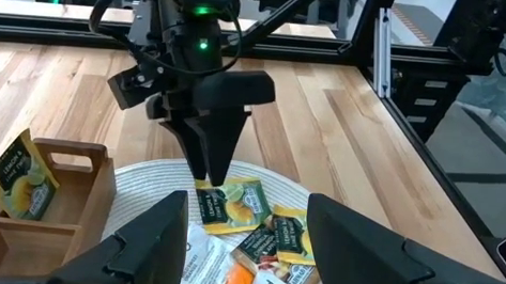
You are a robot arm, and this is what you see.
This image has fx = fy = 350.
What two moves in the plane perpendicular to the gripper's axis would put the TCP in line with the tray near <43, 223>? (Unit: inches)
To line the gripper up with the tray near <43, 223> in its own frame, it should move 6.1 in to the left and 3.7 in down.
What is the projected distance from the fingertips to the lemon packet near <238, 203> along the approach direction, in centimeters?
Something like 23.1 cm.
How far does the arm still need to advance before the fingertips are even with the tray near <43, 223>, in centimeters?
Around 14.2 cm forward.
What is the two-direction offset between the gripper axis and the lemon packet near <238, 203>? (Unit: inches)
It's 0.1 in to the right and 4.9 in down in the gripper's frame.
